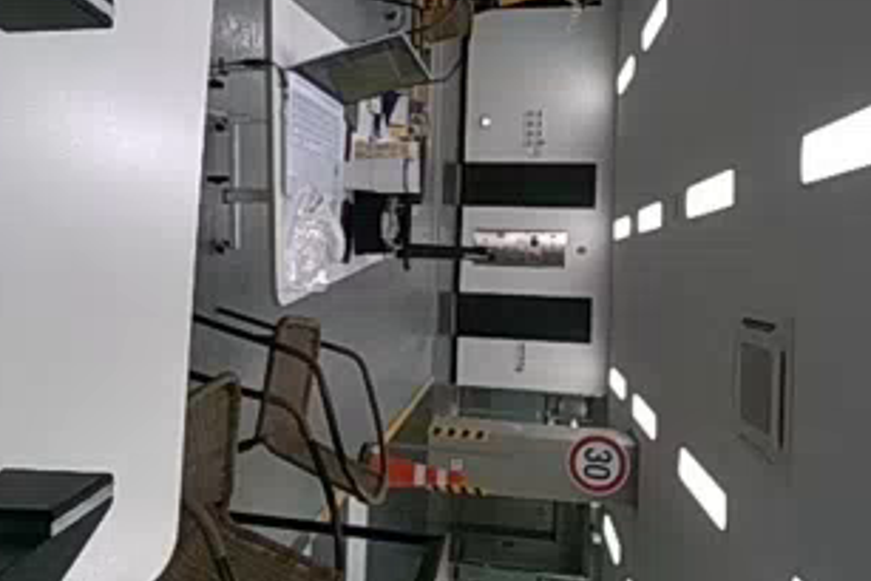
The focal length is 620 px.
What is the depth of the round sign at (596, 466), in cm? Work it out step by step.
Physical span ≈ 43.6 cm
Endpoints: (568, 466), (628, 466)
Apparent span = 628 − 568 = 60 px
Depth = focal length × physical span ÷ apparent span = 620 × 43.6 ÷ 60 = 450.5 cm
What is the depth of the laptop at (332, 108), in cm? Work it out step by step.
Physical span ≈ 32.1 cm
Endpoints: (285, 166), (393, 34)
Apparent span = √((393 − 285)² + (166 − 34)²) = 171 px
Depth = focal length × physical span ÷ apparent span = 620 × 32.1 ÷ 171 = 116.4 cm
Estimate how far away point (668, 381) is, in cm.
621.8
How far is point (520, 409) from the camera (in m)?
10.430
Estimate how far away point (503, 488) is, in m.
7.802
